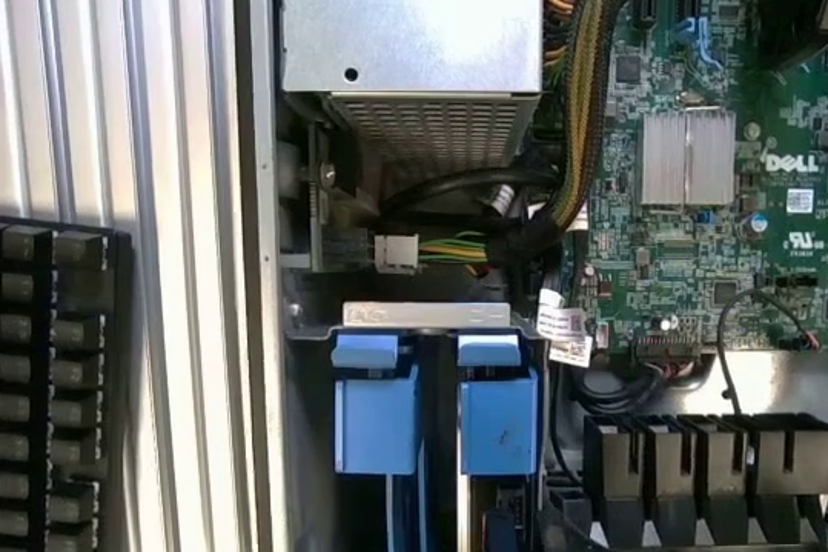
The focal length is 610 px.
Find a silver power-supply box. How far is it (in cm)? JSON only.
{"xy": [423, 54], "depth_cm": 14.5}
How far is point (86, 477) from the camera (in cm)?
30.3
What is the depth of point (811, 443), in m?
0.235
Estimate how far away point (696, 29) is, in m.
0.275
